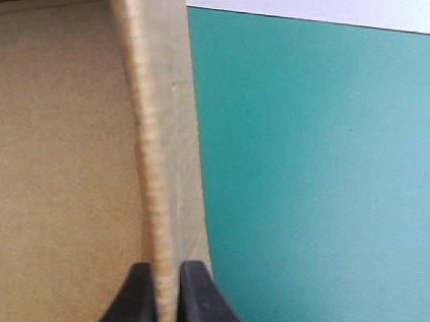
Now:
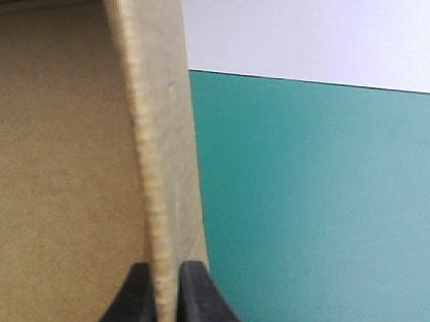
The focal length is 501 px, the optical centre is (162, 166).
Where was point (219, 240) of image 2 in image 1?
[241, 185]
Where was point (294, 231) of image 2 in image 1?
[320, 178]
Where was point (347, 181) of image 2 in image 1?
[378, 128]
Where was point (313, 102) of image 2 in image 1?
[347, 44]
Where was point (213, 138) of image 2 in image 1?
[239, 81]
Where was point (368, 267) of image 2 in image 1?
[395, 217]
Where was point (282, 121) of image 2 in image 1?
[312, 64]
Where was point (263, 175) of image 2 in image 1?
[290, 120]
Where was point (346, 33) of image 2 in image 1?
out of view
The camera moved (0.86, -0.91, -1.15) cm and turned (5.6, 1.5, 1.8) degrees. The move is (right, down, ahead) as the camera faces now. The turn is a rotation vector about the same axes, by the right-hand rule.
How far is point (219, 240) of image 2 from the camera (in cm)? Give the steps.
Match in image 1: (241, 185)
Lens distortion: small
Without the rotation = (241, 185) rotated by (-5.6, -1.5, -1.8) degrees = (230, 232)
Disparity in x = 230 - 219 = 11 px
Pixels from centre = 230 - 162 = 68 px
Depth = (focal length * move right - pixels from centre * move ahead) / disparity = (501 * 0.86 - 68 * (-1.15)) / 11 = (430.86 - (-78.2)) / 11 = 509.06 / 11 = 46.3 cm
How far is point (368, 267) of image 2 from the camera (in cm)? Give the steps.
Match in image 1: (395, 217)
Lens distortion: small
Without the rotation = (395, 217) rotated by (-5.6, -1.5, -1.8) degrees = (385, 259)
Disparity in x = 385 - 368 = 17 px
Pixels from centre = 385 - 162 = 223 px
Depth = (focal length * move right - pixels from centre * move ahead) / disparity = (501 * 0.86 - 223 * (-1.15)) / 17 = (430.86 - (-256.45)) / 17 = 687.31 / 17 = 40.4 cm
